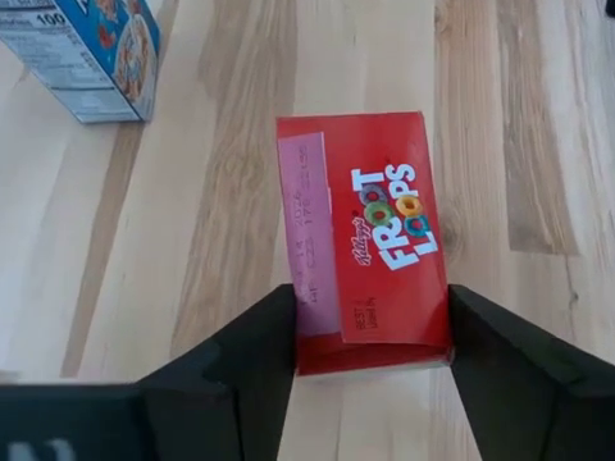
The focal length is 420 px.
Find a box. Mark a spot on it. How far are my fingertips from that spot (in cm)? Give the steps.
Where the fingertips would meet: at (372, 304), depth: about 10.9 cm
Box: at (364, 242), depth: about 10.6 cm
Ahead = object depth - fingertip depth = 10.6 - 10.9 = -0.3 cm
Right of the fingertips: about -0.2 cm
Down from the fingertips: about -1.6 cm
Straight-line distance = sqrt(ahead^2 + right^2 + down^2) = sqrt((-0.3)^2 + (-0.2)^2 + (-1.6)^2) = 1.6 cm
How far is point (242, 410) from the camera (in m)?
0.063
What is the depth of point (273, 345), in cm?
7.9
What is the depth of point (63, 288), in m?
0.223
